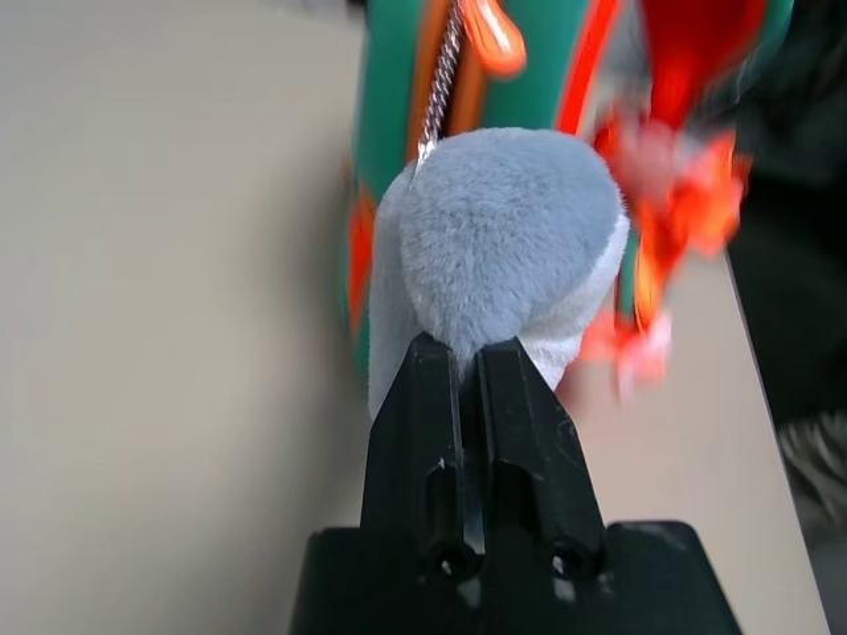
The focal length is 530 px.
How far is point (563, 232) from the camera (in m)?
0.12
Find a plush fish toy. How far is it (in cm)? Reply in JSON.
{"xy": [500, 234], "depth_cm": 11.8}
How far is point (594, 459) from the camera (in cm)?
27.2
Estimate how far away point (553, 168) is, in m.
0.12
